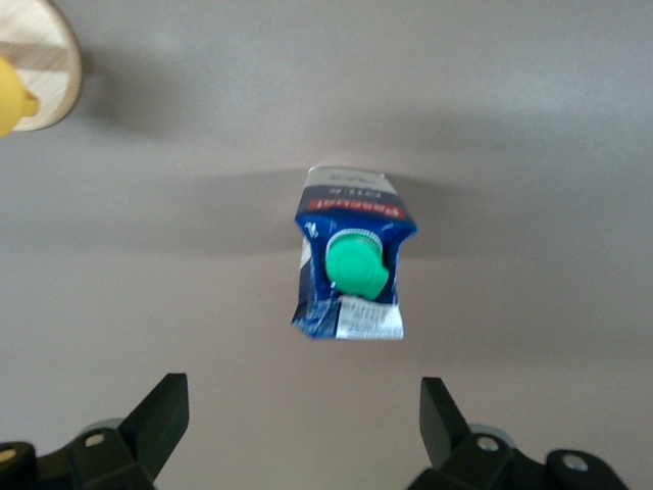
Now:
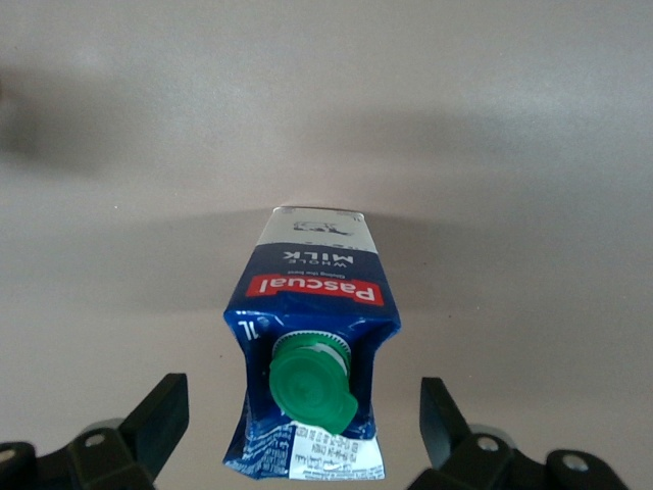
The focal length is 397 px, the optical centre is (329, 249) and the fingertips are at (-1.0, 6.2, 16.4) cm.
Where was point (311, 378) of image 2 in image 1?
[355, 260]
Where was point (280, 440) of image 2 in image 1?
[330, 311]
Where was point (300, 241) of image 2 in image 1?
[339, 184]
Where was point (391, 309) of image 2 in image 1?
[410, 221]
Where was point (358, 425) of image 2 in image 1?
[386, 296]
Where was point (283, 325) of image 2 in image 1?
[335, 227]
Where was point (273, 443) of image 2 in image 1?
[326, 313]
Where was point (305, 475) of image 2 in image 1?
[347, 334]
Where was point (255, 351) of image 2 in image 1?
[316, 246]
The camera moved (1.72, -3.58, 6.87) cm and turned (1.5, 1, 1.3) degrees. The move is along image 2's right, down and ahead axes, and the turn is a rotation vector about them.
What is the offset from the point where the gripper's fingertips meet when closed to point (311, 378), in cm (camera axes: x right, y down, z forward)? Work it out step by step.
In image 1: (355, 260)
Lens distortion: small
With the camera's turn undone = (355, 260) rotated by (-1.5, -1, -1.3) degrees = (348, 270)
Parallax in y = 270 − 378 = -108 px
Pixels from centre = 270 − 249 = 21 px
Depth = (focal length × move down − pixels from centre × move ahead) ÷ parallax = (397 × (-3.58) − 21 × 6.87) ÷ (-108) = (-1421.26 − 144.27) ÷ (-108) = -1565.53 ÷ (-108) = 14.5 cm
Right of the camera = (x − centre x) × depth ÷ focal length = (311 − 329) × 14.5 ÷ 397 = -0.7 cm
Down from the camera = (y − centre y) × depth ÷ focal length = (378 − 249) × 14.5 ÷ 397 = 4.7 cm
From the fingertips = (right, down, depth) − fingertips = (-0.7, 4.7, 14.5) − (-1.0, 6.2, 16.4) = (0.3, -1.5, -1.9) cm
Between the fingers? maybe
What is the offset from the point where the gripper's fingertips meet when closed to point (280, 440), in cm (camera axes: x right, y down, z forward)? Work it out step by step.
In image 1: (330, 311)
Lens distortion: small
With the camera's turn undone = (330, 311) rotated by (-1.5, -1, -1.3) degrees = (325, 322)
Parallax in y = 322 − 440 = -118 px
Pixels from centre = 322 − 249 = 73 px
Depth = (focal length × move down − pixels from centre × move ahead) ÷ parallax = (397 × (-3.58) − 73 × 6.87) ÷ (-118) = (-1421.26 − 501.51) ÷ (-118) = -1922.77 ÷ (-118) = 16.3 cm
Right of the camera = (x − centre x) × depth ÷ focal length = (280 − 329) × 16.3 ÷ 397 = -2.0 cm
Down from the camera = (y − centre y) × depth ÷ focal length = (440 − 249) × 16.3 ÷ 397 = 7.8 cm
From the fingertips = (right, down, depth) − fingertips = (-2.0, 7.8, 16.3) − (-1.0, 6.2, 16.4) = (-1.0, 1.6, -0.1) cm
Between the fingers? maybe
